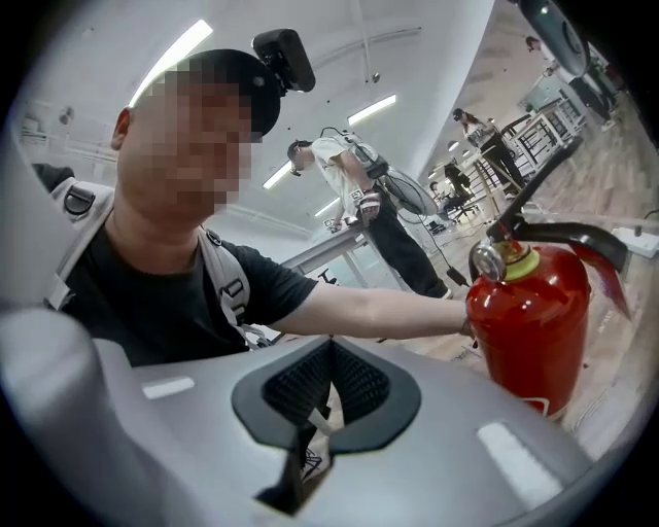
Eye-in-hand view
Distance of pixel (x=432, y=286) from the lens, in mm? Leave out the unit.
827
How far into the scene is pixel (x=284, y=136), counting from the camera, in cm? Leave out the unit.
281.7
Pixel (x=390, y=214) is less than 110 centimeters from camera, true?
Yes
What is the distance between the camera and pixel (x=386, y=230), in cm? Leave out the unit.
86.0
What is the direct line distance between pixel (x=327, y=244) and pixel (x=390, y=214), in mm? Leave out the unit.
459
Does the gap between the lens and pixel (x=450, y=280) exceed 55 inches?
No
